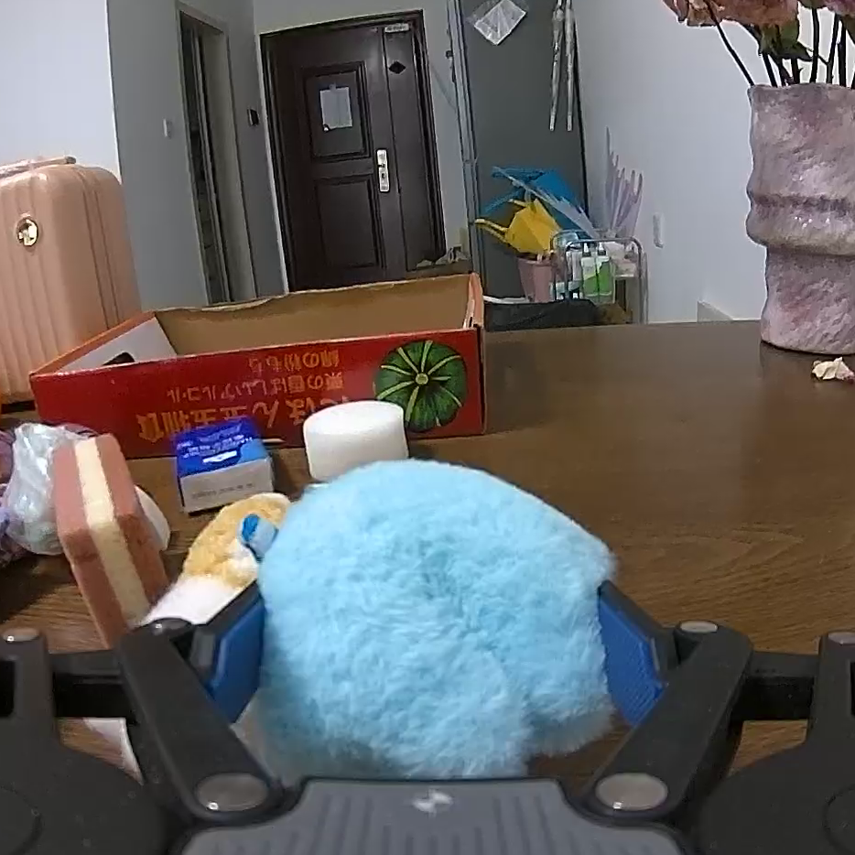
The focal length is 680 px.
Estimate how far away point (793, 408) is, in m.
0.436
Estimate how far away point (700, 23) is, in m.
0.540
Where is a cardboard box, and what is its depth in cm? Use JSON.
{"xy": [273, 360], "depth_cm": 42.3}
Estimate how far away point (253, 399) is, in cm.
43.5
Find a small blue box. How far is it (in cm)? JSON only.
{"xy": [221, 463], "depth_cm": 36.8}
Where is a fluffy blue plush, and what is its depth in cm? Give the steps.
Pixel: (430, 603)
Endpoints: (266, 619), (597, 619)
Size in the image = 597 - 266 = 331 px
Actual size: about 6.3 cm
Depth = focal length * actual size / size in the image = 680 * 6.3 / 331 = 12.9 cm
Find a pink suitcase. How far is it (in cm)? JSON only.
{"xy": [13, 268], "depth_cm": 56.1}
